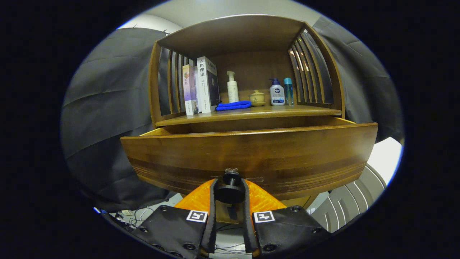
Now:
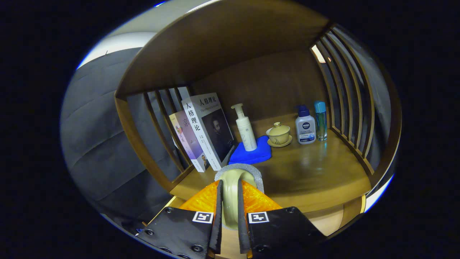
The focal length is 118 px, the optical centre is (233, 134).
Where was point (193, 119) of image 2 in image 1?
[201, 69]
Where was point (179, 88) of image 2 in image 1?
[189, 59]
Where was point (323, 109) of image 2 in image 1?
[290, 82]
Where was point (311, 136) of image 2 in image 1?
[281, 99]
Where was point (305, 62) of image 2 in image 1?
[282, 57]
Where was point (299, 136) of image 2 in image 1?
[272, 98]
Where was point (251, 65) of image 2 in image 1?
[245, 54]
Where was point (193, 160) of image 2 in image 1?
[187, 101]
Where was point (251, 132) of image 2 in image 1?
[236, 91]
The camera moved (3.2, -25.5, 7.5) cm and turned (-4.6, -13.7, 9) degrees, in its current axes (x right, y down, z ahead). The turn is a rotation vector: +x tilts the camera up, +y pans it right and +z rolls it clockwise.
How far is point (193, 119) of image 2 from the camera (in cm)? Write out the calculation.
Same point in image 1: (201, 69)
Lens distortion: too large to triangulate
Depth ≈ 30.8 cm
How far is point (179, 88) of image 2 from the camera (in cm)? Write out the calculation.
Same point in image 1: (189, 59)
Lens distortion: too large to triangulate
Depth ≈ 43.4 cm
